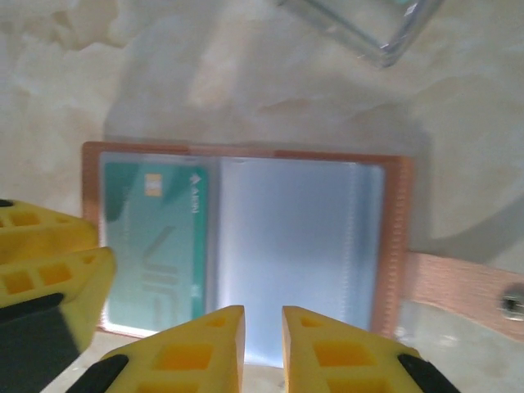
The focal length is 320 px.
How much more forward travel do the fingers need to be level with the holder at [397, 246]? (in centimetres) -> around 4.7 cm
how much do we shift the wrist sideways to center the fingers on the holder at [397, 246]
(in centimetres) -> 5.8 cm to the right
